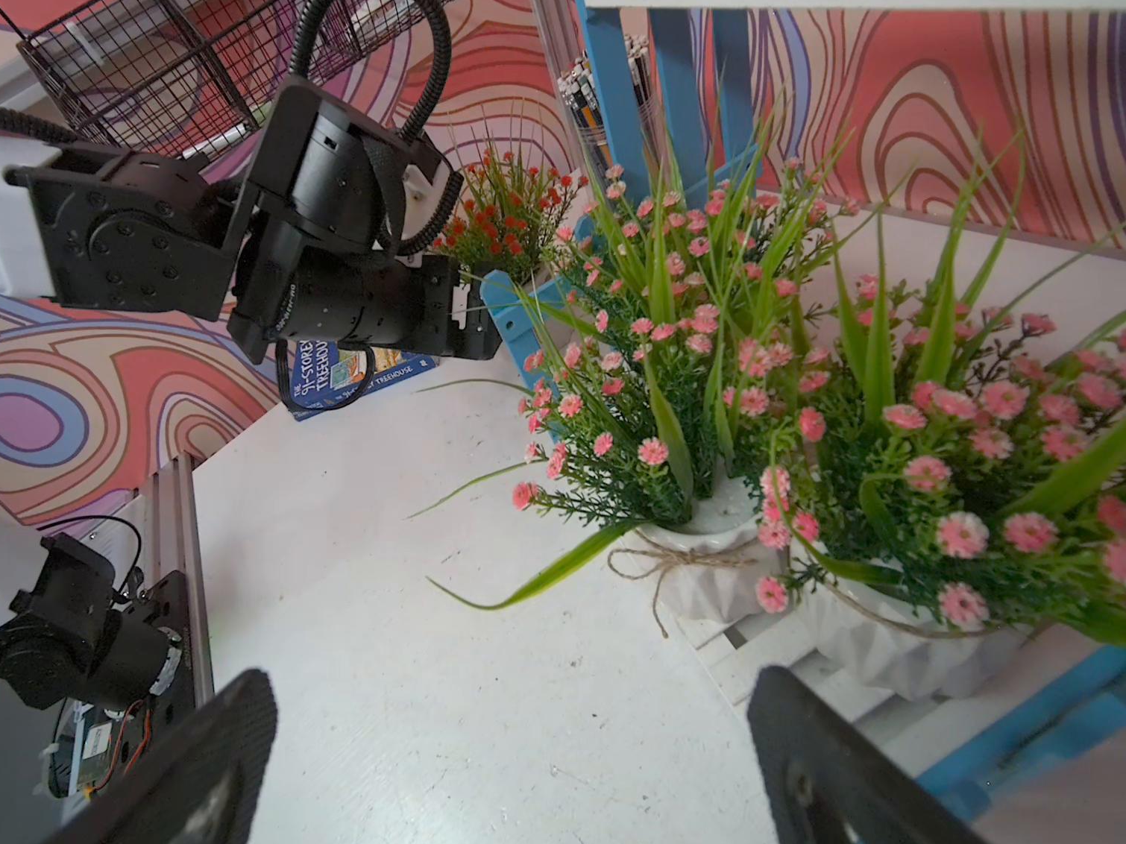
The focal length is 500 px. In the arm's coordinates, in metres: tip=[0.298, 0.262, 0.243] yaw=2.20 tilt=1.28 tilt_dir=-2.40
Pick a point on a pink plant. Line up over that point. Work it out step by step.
Pink plant: pixel (961, 532)
Where the gripper would land: below the picture
Error right in the picture ≈ 0.108 m
Error up in the picture ≈ 0.043 m
Picture right, in the arm's axes = (cos(yaw), sin(yaw)) = (cos(2.20), sin(2.20)) = (-0.589, 0.808)
Picture up, in the arm's axes = (-sin(yaw), cos(yaw)) = (-0.808, -0.589)
Move = error right * picture right + error up * picture up = 0.108 * (-0.589, 0.808) + 0.043 * (-0.808, -0.589) = (-0.098, 0.062) m
New position = tip + move = (0.298, 0.262) + (-0.098, 0.062) = (0.200, 0.324) m
Distance to move = sqrt((-0.098)^2 + 0.062^2) = 0.116 m
Lined up before moving (within 0.02 m)? 0.116 >= 0.02, so no
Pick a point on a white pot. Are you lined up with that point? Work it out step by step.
White pot: pixel (896, 660)
Where the gripper would land: below the picture
Error right in the picture ≈ 0.113 m
Error up in the picture ≈ 0.051 m
Picture right, in the arm's axes = (cos(yaw), sin(yaw)) = (cos(2.20), sin(2.20)) = (-0.589, 0.808)
Picture up, in the arm's axes = (-sin(yaw), cos(yaw)) = (-0.808, -0.589)
Move = error right * picture right + error up * picture up = 0.113 * (-0.589, 0.808) + 0.051 * (-0.808, -0.589) = (-0.108, 0.061) m
New position = tip + move = (0.298, 0.262) + (-0.108, 0.061) = (0.190, 0.323) m
Distance to move = sqrt((-0.108)^2 + 0.061^2) = 0.124 m
Lined up (within 0.02 m)? 0.124 >= 0.02, so no
